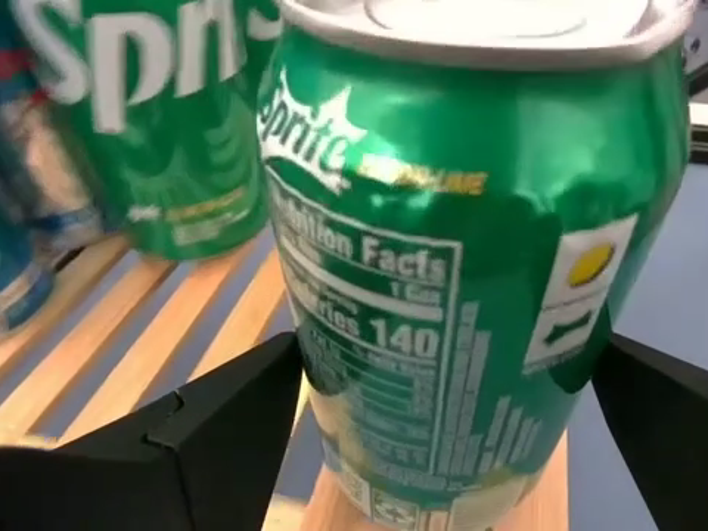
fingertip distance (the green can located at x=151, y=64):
0.128 metres
